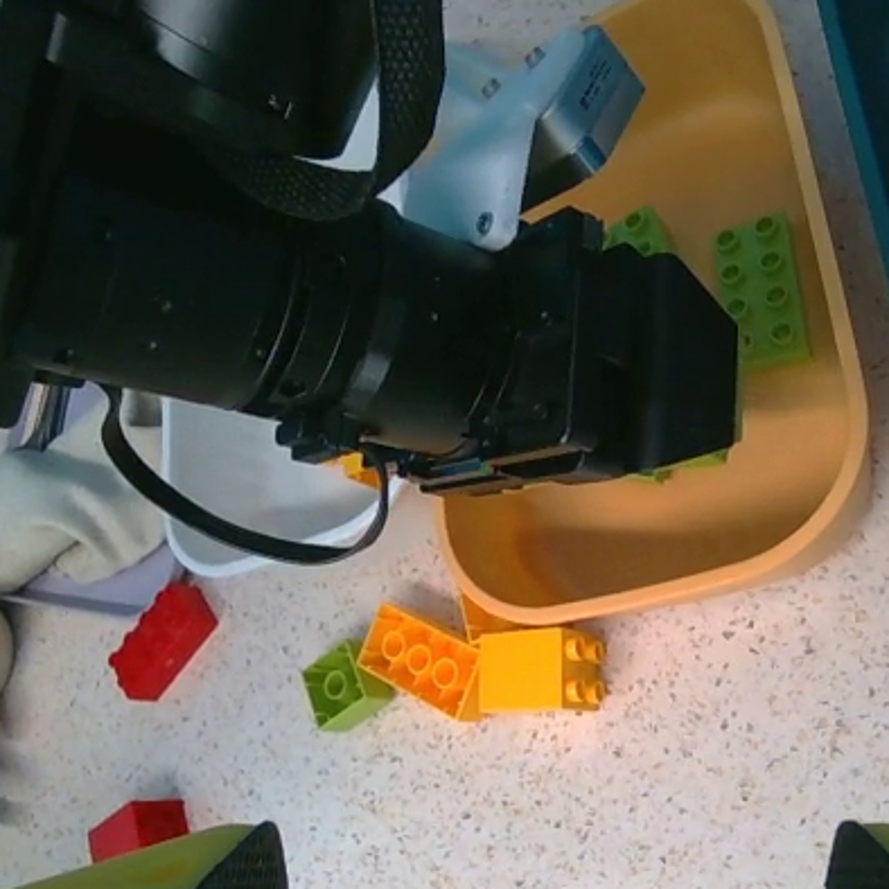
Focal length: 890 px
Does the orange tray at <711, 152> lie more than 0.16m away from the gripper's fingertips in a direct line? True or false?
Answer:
True.
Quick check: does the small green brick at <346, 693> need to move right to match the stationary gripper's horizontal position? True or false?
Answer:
True.
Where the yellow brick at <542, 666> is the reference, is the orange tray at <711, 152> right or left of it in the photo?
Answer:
Right.
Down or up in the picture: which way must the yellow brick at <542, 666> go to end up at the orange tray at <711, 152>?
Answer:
Up.
